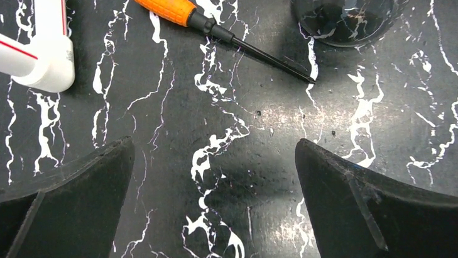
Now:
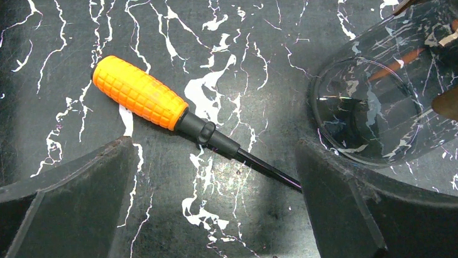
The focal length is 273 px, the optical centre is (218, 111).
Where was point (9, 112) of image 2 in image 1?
[78, 22]
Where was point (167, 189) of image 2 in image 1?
[184, 68]
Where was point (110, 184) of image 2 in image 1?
on the gripper
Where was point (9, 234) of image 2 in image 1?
on the gripper
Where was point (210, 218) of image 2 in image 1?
[214, 86]
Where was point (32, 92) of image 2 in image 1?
[92, 8]
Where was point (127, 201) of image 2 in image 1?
[158, 76]
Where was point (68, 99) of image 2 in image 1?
[115, 11]
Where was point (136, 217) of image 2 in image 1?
[164, 86]
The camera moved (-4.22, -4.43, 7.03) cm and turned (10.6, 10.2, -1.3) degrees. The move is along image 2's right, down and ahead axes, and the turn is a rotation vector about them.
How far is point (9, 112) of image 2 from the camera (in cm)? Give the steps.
Match in image 1: (78, 22)
Lens distortion: small
Without the rotation = (78, 22) rotated by (-10.6, -10.2, 1.3) degrees = (20, 65)
Parallax in y = 65 - 112 = -47 px
Pixels from centre = 65 - 111 = -46 px
Depth = (focal length * move down - pixels from centre * move ahead) / parallax = (273 * (-4.43) - (-46) * 7.03) / (-47) = (-1209.39 - (-323.38)) / (-47) = -886.01 / (-47) = 18.9 cm
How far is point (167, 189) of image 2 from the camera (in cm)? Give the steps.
Match in image 1: (184, 68)
Lens distortion: small
Without the rotation = (184, 68) rotated by (-10.6, -10.2, 1.3) degrees = (134, 117)
Parallax in y = 117 - 189 = -72 px
Pixels from centre = 117 - 111 = 6 px
Depth = (focal length * move down - pixels from centre * move ahead) / parallax = (273 * (-4.43) - 6 * 7.03) / (-72) = (-1209.39 - 42.18) / (-72) = -1251.57 / (-72) = 17.4 cm
